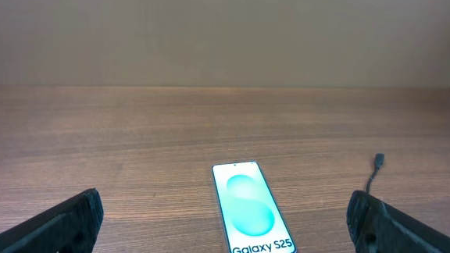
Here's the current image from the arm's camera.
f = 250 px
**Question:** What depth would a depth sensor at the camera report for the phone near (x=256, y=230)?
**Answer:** About 27.7 cm.

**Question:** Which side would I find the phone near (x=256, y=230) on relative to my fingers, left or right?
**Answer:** Right, judging by the image.

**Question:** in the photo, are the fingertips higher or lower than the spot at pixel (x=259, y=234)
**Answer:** In the photo, the fingertips appear higher than the spot at pixel (x=259, y=234).

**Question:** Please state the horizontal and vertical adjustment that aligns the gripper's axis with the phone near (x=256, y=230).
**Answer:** The gripper should go 3.1 cm right and 16.5 cm down.

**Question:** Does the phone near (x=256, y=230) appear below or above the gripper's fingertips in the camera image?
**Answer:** The phone near (x=256, y=230) appears below the gripper's fingertips in the camera image.

